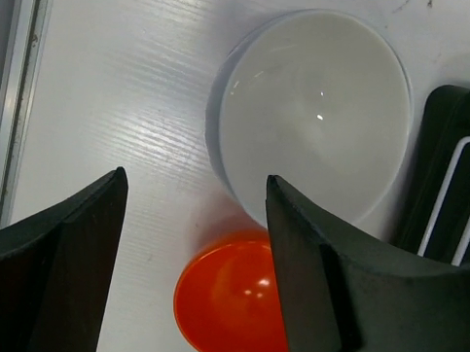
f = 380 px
How much do the fingers need to go left or right to get in line with the red-orange bowl at x=226, y=299, in m? Return JSON. Positive means right.
=> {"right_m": 0.018}
Which way to the white bowl at x=310, y=104 from the tool tip, left or right? Return JSON.
=> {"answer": "right"}
What's the approach-axis offset to the red-orange bowl at x=226, y=299 from the fingertips, in m? Return JSON.
=> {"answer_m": 0.011}
How far off is the white bowl at x=310, y=104 from whoever took this picture, in m? Return JSON.
=> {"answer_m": 0.272}
